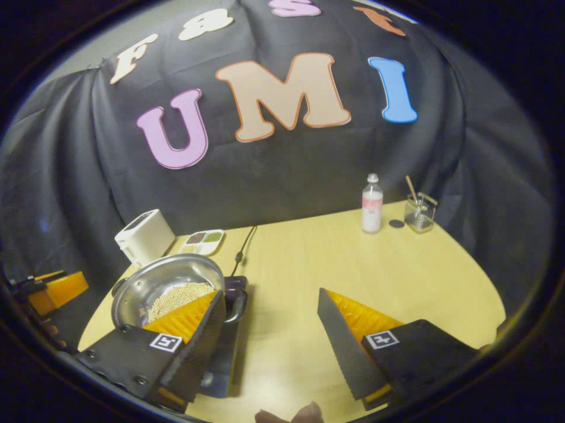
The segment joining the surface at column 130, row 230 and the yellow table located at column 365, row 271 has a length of seventy centimetres.
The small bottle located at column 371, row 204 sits fifty centimetres from the camera.
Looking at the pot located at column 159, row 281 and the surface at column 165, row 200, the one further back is the surface at column 165, row 200.
